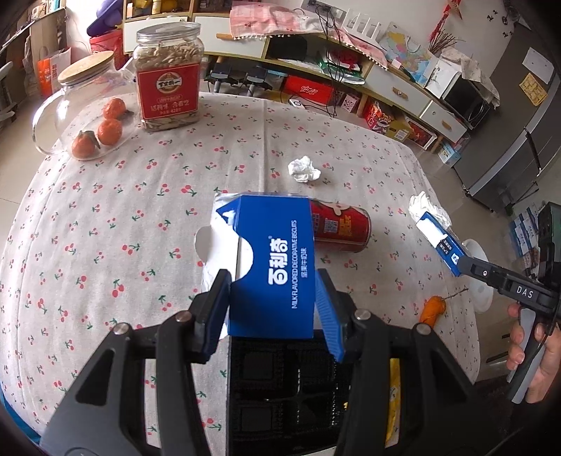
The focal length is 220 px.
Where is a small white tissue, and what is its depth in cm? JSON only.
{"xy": [301, 168], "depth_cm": 26.4}
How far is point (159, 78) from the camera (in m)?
0.194
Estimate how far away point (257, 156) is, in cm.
27.4
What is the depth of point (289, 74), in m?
0.970
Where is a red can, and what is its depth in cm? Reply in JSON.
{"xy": [342, 227], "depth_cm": 19.7}
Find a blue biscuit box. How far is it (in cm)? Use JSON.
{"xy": [271, 303], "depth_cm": 10.9}
